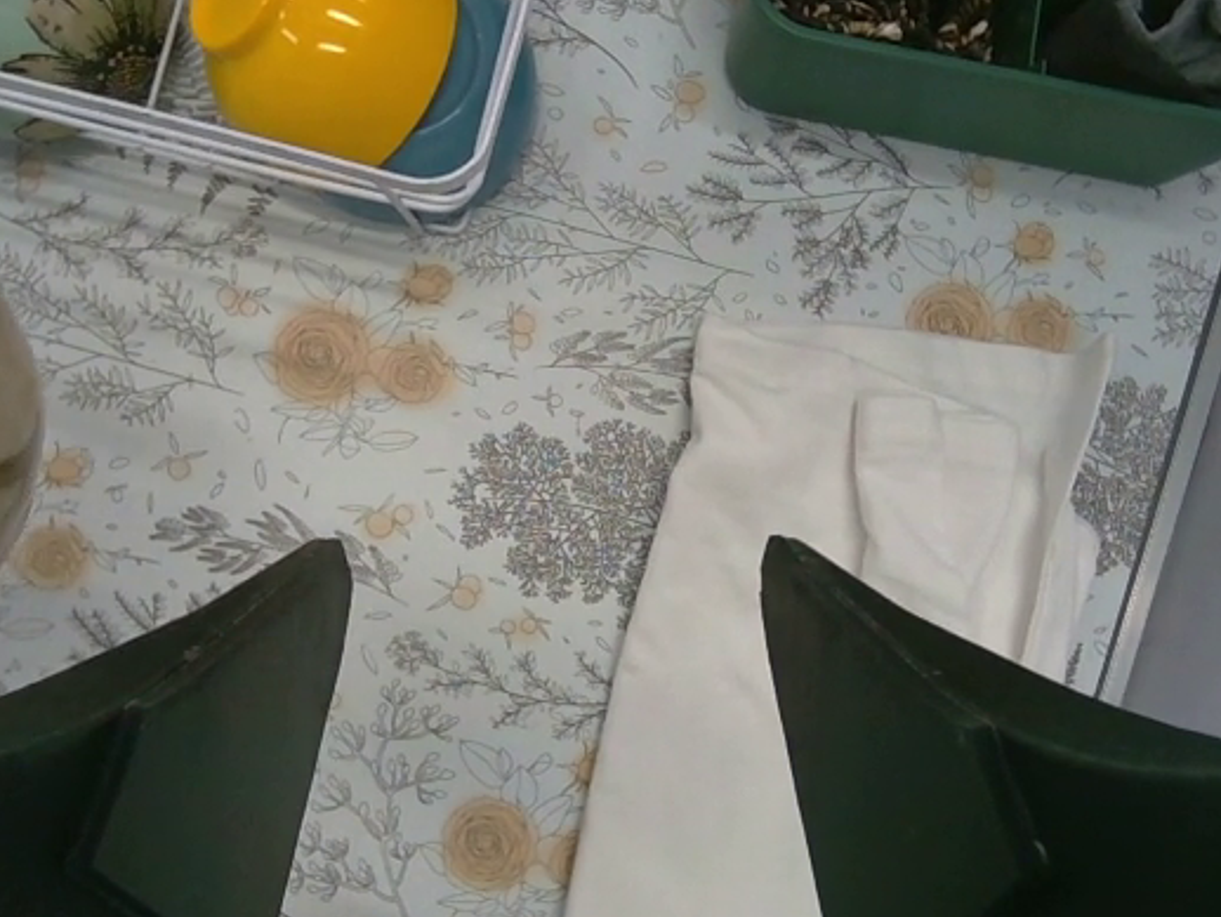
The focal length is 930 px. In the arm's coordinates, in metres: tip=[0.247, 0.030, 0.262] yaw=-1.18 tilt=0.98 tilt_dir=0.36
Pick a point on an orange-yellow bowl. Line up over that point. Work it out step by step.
Orange-yellow bowl: at (321, 10)
Going straight down, the gripper lands at: (538, 549)
Error right in the picture ~ -0.078 m
Error up in the picture ~ 0.189 m
Picture right, in the arm's axes = (cos(yaw), sin(yaw)) = (cos(-1.18), sin(-1.18)) = (0.381, -0.925)
Picture up, in the arm's axes = (-sin(yaw), cos(yaw)) = (0.925, 0.381)
Move = error right * picture right + error up * picture up = -0.078 * (0.381, -0.925) + 0.189 * (0.925, 0.381) = (0.145, 0.144) m
Goal = tip + move = (0.247, 0.030) + (0.145, 0.144) = (0.392, 0.174) m
Length of the move = sqrt(0.145**2 + 0.144**2) = 0.204 m
Lined up already (within 0.02 m)? 0.204 >= 0.02, so no
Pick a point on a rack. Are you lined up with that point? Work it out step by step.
Rack: at (175, 123)
Going straight down, the gripper lands at: (538, 549)
Error right in the picture ~ -0.128 m
Error up in the picture ~ 0.148 m
Picture right, in the arm's axes = (cos(yaw), sin(yaw)) = (cos(-1.18), sin(-1.18)) = (0.381, -0.925)
Picture up, in the arm's axes = (-sin(yaw), cos(yaw)) = (0.925, 0.381)
Move = error right * picture right + error up * picture up = -0.128 * (0.381, -0.925) + 0.148 * (0.925, 0.381) = (0.088, 0.175) m
Goal = tip + move = (0.247, 0.030) + (0.088, 0.175) = (0.335, 0.205) m
Length of the move = sqrt(0.088**2 + 0.175**2) = 0.196 m
Lined up (within 0.02 m)? 0.196 >= 0.02, so no
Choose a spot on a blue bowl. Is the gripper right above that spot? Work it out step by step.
Blue bowl: at (444, 140)
Going straight down, the gripper lands at: (538, 549)
Error right in the picture ~ -0.038 m
Error up in the picture ~ 0.158 m
Picture right, in the arm's axes = (cos(yaw), sin(yaw)) = (cos(-1.18), sin(-1.18)) = (0.381, -0.925)
Picture up, in the arm's axes = (-sin(yaw), cos(yaw)) = (0.925, 0.381)
Move = error right * picture right + error up * picture up = -0.038 * (0.381, -0.925) + 0.158 * (0.925, 0.381) = (0.132, 0.095) m
Goal = tip + move = (0.247, 0.030) + (0.132, 0.095) = (0.379, 0.125) m
Length of the move = sqrt(0.132**2 + 0.095**2) = 0.163 m
Lined up (within 0.02 m)? 0.163 >= 0.02, so no
